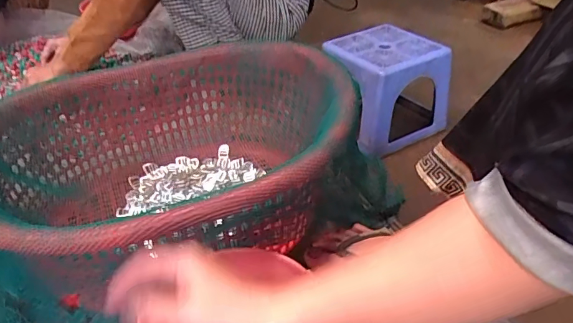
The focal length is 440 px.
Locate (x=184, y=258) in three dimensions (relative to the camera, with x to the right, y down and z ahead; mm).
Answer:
(-78, 75, 332)

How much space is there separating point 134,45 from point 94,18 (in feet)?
1.345

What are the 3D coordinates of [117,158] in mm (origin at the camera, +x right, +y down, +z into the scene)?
(-299, -6, 760)

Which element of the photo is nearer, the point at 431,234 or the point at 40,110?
the point at 431,234

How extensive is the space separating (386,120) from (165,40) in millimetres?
638

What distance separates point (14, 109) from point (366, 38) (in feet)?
2.568

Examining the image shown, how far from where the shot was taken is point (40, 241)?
0.404 meters

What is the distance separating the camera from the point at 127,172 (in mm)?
769

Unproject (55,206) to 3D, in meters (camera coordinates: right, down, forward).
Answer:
(-0.356, 0.069, 0.653)

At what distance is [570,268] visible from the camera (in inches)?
11.49

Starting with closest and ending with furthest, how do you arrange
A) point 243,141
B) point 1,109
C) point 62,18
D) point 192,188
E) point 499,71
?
point 1,109 < point 192,188 < point 243,141 < point 62,18 < point 499,71

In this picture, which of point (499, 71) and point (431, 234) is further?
point (499, 71)

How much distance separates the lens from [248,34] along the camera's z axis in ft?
3.453

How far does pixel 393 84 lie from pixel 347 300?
725mm

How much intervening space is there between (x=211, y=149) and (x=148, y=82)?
6.79 inches

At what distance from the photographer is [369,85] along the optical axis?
93.3cm

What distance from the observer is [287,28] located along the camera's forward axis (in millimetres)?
1076

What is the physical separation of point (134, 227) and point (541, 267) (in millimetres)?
341

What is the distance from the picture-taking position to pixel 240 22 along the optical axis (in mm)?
1020

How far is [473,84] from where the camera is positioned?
1.517 m

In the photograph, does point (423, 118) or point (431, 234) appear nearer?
point (431, 234)

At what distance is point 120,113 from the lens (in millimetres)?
743

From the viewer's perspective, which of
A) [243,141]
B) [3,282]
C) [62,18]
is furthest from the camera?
[62,18]
